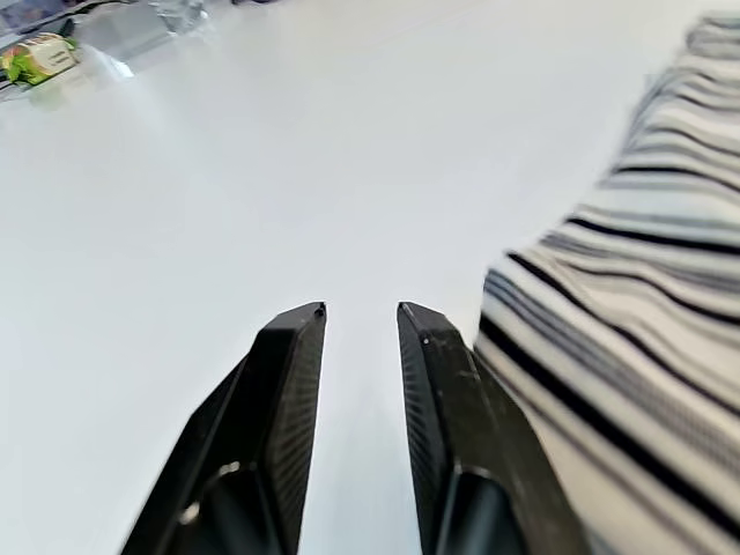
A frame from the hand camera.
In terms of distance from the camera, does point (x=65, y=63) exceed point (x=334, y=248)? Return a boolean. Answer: True
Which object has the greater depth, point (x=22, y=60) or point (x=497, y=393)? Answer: Point (x=22, y=60)
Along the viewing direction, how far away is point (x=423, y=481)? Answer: 63 millimeters
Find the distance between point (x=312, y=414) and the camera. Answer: 78 millimeters
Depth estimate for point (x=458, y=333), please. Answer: 74 millimeters
